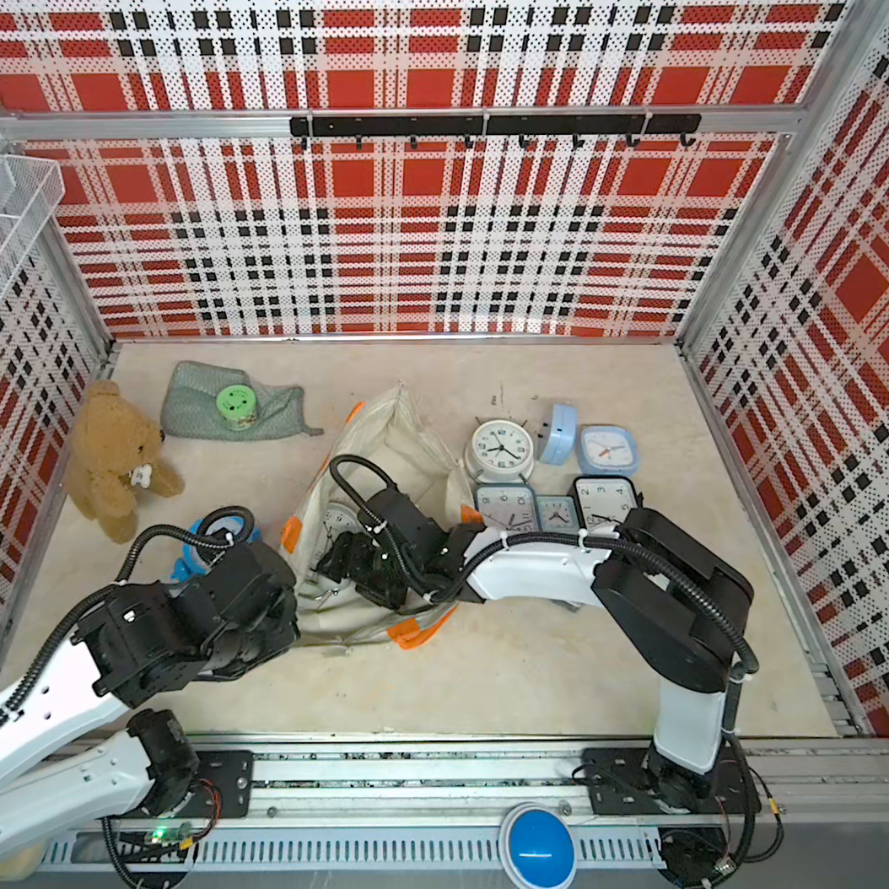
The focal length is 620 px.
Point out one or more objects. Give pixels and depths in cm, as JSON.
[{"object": "black hook rail", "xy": [634, 126], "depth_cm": 90.6}]
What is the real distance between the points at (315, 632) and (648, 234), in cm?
86.8
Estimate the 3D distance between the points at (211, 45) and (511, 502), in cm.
78.7
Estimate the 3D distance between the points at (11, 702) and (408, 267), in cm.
91.9
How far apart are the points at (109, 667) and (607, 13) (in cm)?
94.4
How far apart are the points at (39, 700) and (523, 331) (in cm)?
106.0
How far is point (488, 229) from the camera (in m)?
1.093
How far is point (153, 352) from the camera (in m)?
1.245
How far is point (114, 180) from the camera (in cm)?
99.8
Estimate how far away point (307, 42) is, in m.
0.842
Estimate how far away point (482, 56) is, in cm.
85.5
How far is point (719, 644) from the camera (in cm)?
47.9
